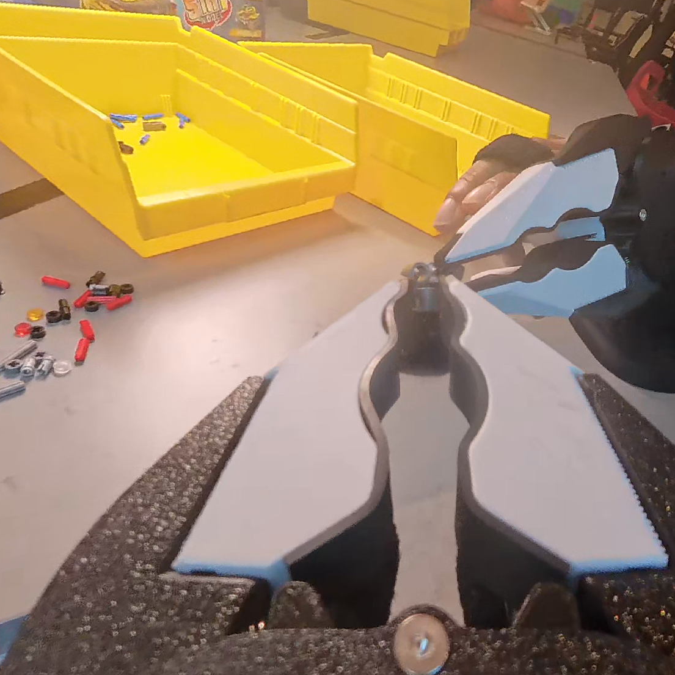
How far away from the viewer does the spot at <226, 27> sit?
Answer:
25.3 in.
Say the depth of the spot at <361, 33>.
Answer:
37.6 in.
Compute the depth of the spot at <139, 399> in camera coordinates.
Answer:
11.5 in.
